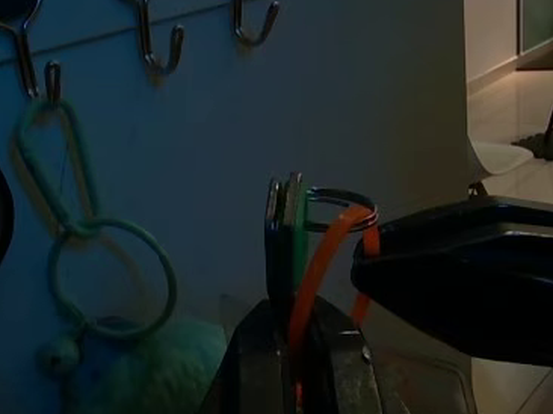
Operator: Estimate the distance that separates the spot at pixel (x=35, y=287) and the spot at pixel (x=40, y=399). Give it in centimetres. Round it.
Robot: About 4 centimetres.
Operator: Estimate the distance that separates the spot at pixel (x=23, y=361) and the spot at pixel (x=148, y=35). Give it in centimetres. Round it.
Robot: About 11 centimetres.
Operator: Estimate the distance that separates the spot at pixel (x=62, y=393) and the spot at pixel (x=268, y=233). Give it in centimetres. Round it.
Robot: About 13 centimetres.
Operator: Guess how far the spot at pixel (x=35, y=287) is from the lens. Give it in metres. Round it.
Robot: About 0.18 metres.
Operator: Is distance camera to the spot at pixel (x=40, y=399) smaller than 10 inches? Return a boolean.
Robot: True
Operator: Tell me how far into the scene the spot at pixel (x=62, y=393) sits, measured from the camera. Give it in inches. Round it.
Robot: About 8 inches.
